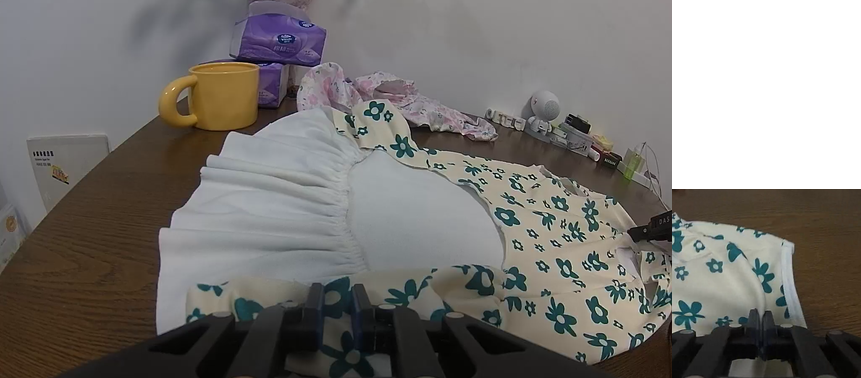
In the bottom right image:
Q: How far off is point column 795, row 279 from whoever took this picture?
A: 21.0 centimeters
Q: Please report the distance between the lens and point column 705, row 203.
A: 31.3 centimeters
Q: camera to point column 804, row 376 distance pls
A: 6.2 centimeters
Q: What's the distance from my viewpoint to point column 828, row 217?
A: 27.2 centimeters
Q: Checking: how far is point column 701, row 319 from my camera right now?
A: 16.6 centimeters
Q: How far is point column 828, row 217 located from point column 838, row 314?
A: 14.3 centimeters
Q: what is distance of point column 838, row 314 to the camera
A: 18.2 centimeters
